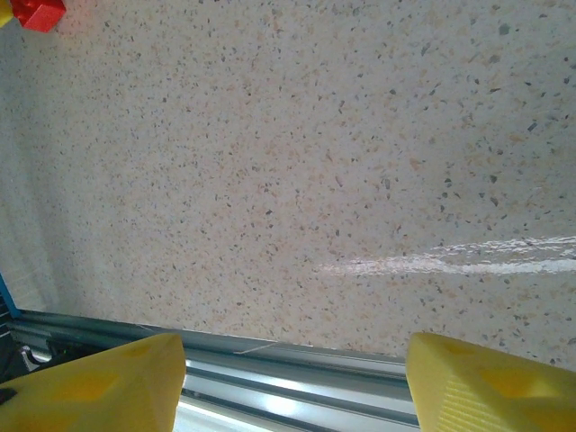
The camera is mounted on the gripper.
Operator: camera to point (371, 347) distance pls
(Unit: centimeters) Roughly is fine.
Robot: Roughly 21 centimeters from the viewpoint.
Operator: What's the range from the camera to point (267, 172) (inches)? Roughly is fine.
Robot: Maybe 8 inches.
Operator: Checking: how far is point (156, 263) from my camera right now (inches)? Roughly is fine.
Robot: Its depth is about 12 inches.
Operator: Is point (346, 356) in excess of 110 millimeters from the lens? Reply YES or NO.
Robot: YES
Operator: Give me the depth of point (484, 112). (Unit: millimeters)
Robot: It's about 144 millimeters away.
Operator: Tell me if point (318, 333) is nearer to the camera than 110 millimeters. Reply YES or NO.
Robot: NO
